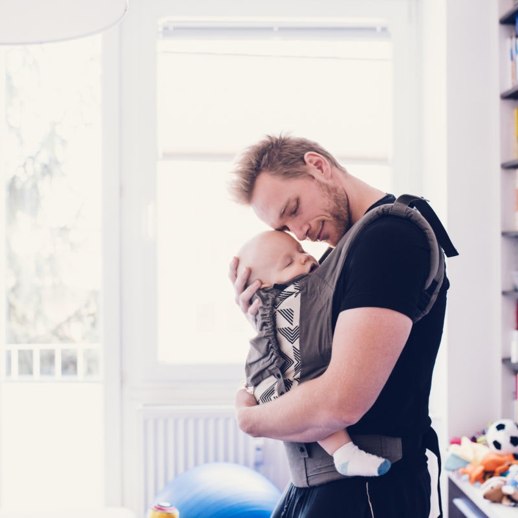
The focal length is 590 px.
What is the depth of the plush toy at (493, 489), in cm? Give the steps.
Opposite edges: (494, 476), (494, 502)
Real size: about 8.9 cm
Size in pixels = 502 - 476 = 26 px
Depth = focal length * real size / size in pixels = 590 * 8.9 / 26 = 202.0 cm
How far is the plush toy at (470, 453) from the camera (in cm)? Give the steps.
Opposite edges: (444, 464), (490, 450)
Real size: about 18.9 cm
Size in pixels = sqrt((490 - 444)^2 + (464 - 450)^2) = 48 px
Depth = focal length * real size / size in pixels = 590 * 18.9 / 48 = 232.3 cm
